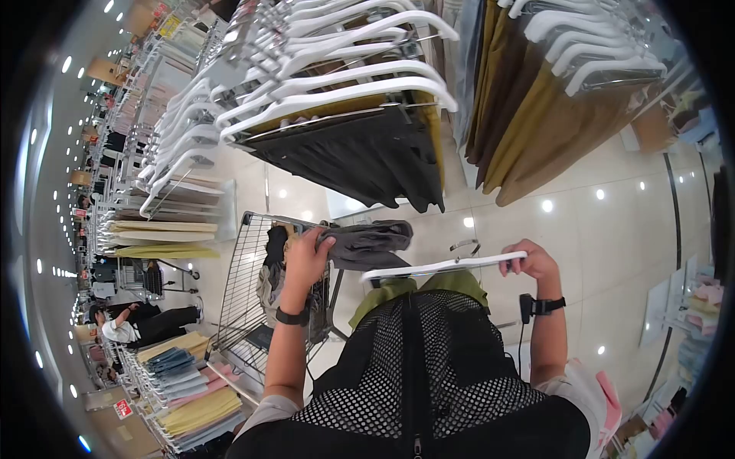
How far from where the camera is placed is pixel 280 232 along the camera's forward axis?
1145 millimetres

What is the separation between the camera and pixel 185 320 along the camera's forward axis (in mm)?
2004

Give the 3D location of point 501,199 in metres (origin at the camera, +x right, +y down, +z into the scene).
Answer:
(0.567, -0.114, 0.914)

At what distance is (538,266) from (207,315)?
114.51 inches

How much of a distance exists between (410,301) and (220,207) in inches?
89.74

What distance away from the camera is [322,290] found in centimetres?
107.6

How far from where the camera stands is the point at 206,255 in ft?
5.26

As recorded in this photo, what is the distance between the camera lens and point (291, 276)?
0.43 metres

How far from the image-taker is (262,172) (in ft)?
6.08

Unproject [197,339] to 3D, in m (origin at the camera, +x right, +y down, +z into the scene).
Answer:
(-1.678, 1.107, 1.621)

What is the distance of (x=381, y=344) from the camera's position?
1.106 feet

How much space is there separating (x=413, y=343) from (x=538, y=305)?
1.085 ft

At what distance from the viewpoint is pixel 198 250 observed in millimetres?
1520

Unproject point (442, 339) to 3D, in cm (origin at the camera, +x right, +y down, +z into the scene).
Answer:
(10.4, 16.9, 30.8)

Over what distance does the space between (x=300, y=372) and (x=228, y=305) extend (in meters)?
0.78

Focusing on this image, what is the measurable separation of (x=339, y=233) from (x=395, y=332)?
0.747 feet

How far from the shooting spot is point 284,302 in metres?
0.42

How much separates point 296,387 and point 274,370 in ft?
0.21
